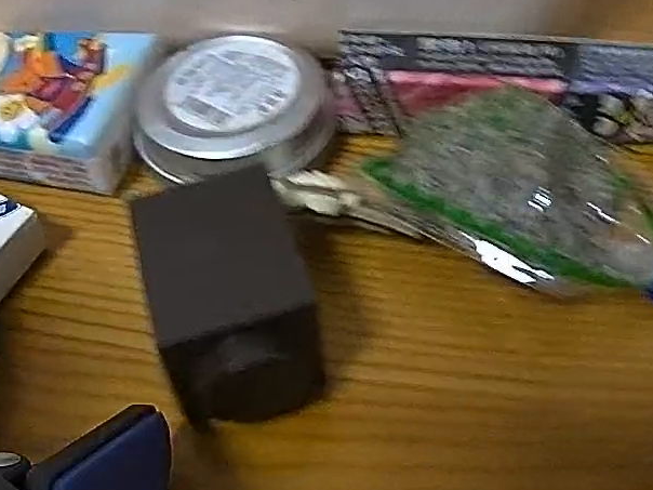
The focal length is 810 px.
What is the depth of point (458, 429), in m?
0.167
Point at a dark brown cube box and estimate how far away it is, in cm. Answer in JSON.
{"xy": [230, 301], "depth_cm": 14.7}
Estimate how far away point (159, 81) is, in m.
0.206
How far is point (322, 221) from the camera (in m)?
0.201
